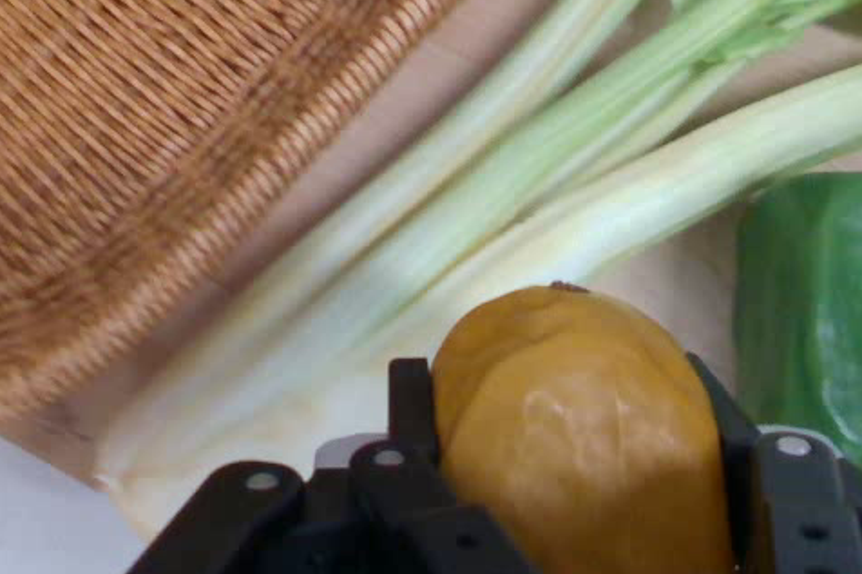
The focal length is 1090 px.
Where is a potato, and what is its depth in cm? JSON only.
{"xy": [587, 442], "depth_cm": 15.3}
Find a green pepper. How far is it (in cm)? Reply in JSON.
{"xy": [850, 308], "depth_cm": 26.0}
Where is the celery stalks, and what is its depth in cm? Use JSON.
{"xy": [585, 156], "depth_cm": 30.5}
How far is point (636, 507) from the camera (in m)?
0.151
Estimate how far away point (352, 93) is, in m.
0.254
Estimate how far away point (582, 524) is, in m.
0.151
